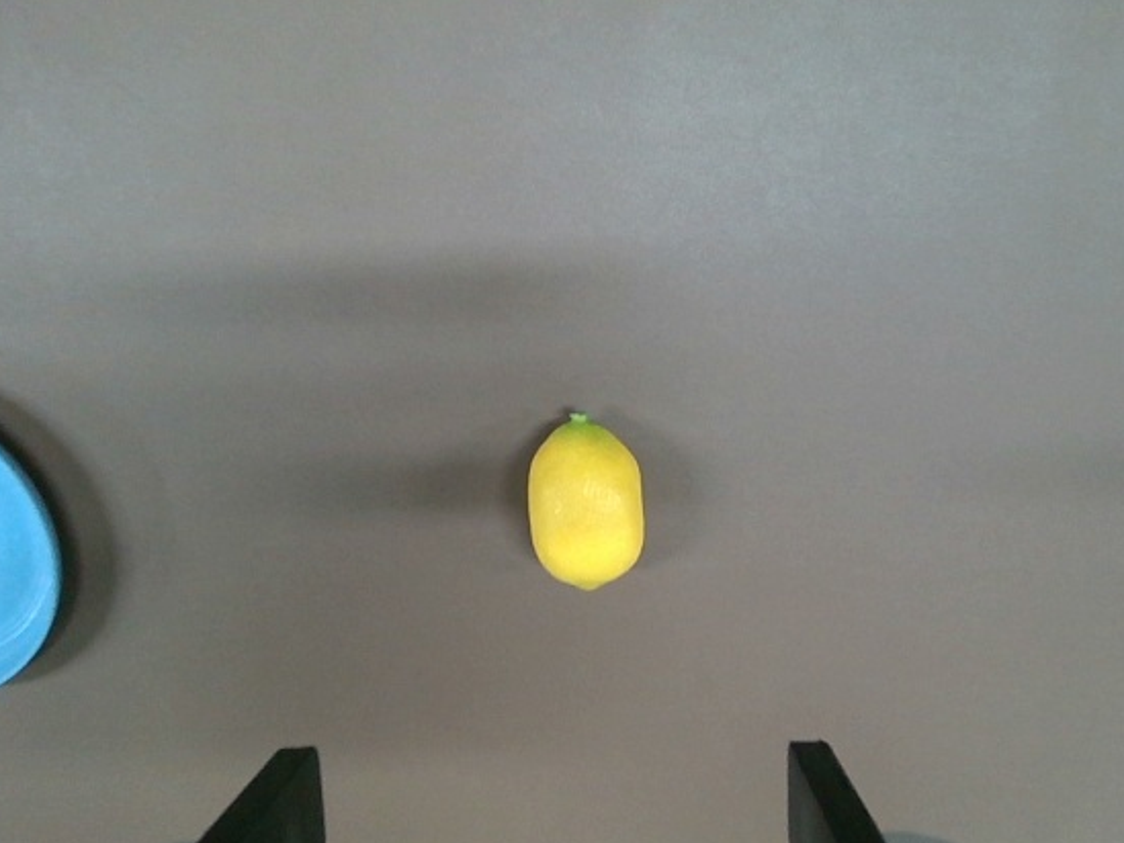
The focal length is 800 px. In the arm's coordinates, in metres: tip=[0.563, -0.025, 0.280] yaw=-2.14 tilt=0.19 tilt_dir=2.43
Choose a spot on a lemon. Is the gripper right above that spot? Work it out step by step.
Lemon: pixel (584, 481)
Spot straight below the gripper: (594, 436)
Error right in the picture ≈ -0.005 m
Error up in the picture ≈ -0.018 m
Picture right, in the arm's axes = (cos(yaw), sin(yaw)) = (cos(-2.14), sin(-2.14)) = (-0.539, -0.842)
Picture up, in the arm's axes = (-sin(yaw), cos(yaw)) = (0.842, -0.539)
Move = error right × picture right + error up × picture up = -0.005 × (-0.539, -0.842) + (-0.018) × (0.842, -0.539) = (-0.012, 0.014) m
Goal = tip + move = (0.563, -0.025) + (-0.012, 0.014) = (0.551, -0.011) m
Length of the move = √((-0.012)² + 0.014²) = 0.018 m
Lined up (within 0.02 m)? 0.018 < 0.02, so yes
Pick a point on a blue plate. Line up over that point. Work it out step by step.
Blue plate: pixel (5, 559)
Spot straight below the gripper: (594, 436)
Error right in the picture ≈ -0.339 m
Error up in the picture ≈ -0.075 m
Picture right, in the arm's axes = (cos(yaw), sin(yaw)) = (cos(-2.14), sin(-2.14)) = (-0.539, -0.842)
Picture up, in the arm's axes = (-sin(yaw), cos(yaw)) = (0.842, -0.539)
Move = error right × picture right + error up × picture up = -0.339 × (-0.539, -0.842) + (-0.075) × (0.842, -0.539) = (0.120, 0.326) m
Goal = tip + move = (0.563, -0.025) + (0.120, 0.326) = (0.683, 0.301) m
Length of the move = √(0.120² + 0.326²) = 0.347 m
Lined up before moving (within 0.02 m)? 0.347 ≥ 0.02, so no
